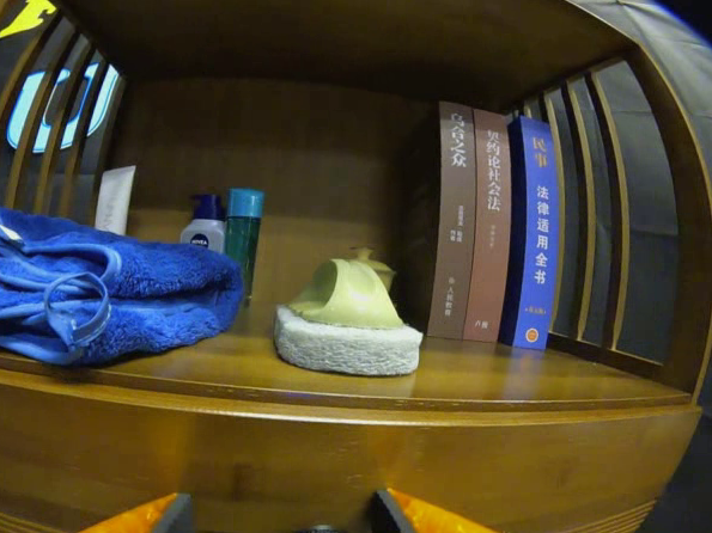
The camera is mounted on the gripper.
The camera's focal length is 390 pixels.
[request] whats closer to the camera the surface at (x=519, y=463) or the surface at (x=353, y=141)
[A] the surface at (x=519, y=463)
[B] the surface at (x=353, y=141)
[reply] A
[request] When you look at this photo, can you tell me which of the two, the surface at (x=425, y=163) or the surface at (x=456, y=458), is positioned farther away from the camera that took it?
[A] the surface at (x=425, y=163)
[B] the surface at (x=456, y=458)
[reply] A
[request] How much greater is the camera distance to the surface at (x=159, y=93) than to the surface at (x=428, y=497)?
[A] 211 millimetres
[B] 330 millimetres
[C] 516 millimetres
[reply] B
[request] What's the distance between the surface at (x=353, y=141) and the surface at (x=300, y=495)?
[A] 135 millimetres
[B] 488 millimetres
[C] 257 millimetres
[reply] B
[request] From the camera, how far is the surface at (x=300, y=495)?
[A] 115 millimetres
[B] 67 millimetres
[reply] A
[request] In the actual world, the surface at (x=428, y=497) is how far from the surface at (x=456, y=458)?
[A] 21 millimetres
[B] 32 millimetres
[C] 74 millimetres
[D] 49 millimetres
[reply] A
